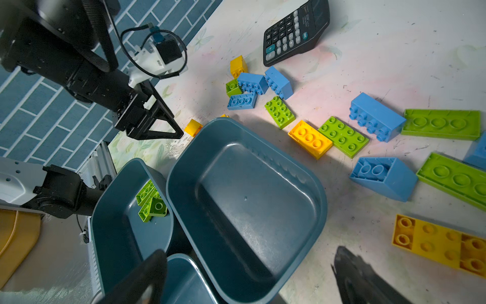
**Loading items starting from the right side of the image, is the yellow brick at 304,134 loaded after or before the green brick at 443,124?
(A) before
(B) after**
(B)

**Would shifting the gripper to the left, as the camera sees it, shrink its sideways misalignment with the light blue lego at 383,122?
(A) yes
(B) no**
(B)

**Which way should I push the yellow brick at 304,134 to get it farther from the green brick at 443,124: right or left, from the camera's view?
(A) right
(B) left**
(B)

